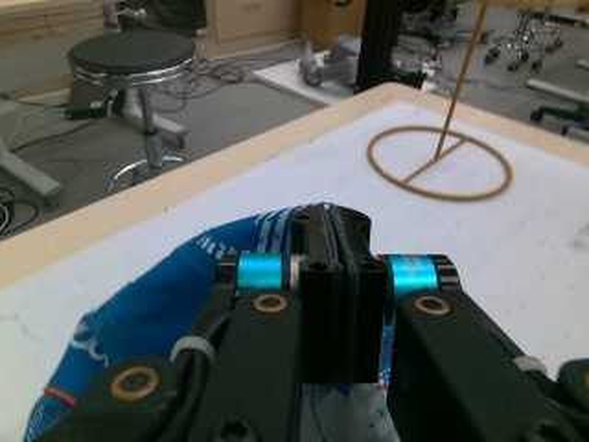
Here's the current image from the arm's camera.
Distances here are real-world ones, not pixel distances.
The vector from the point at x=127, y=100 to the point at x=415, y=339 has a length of 2.136 metres.
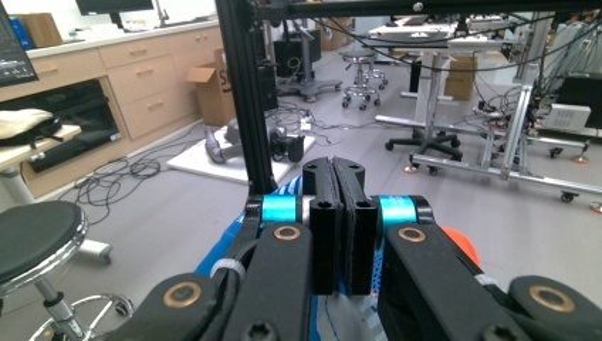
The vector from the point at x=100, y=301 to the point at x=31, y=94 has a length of 1.496 metres.
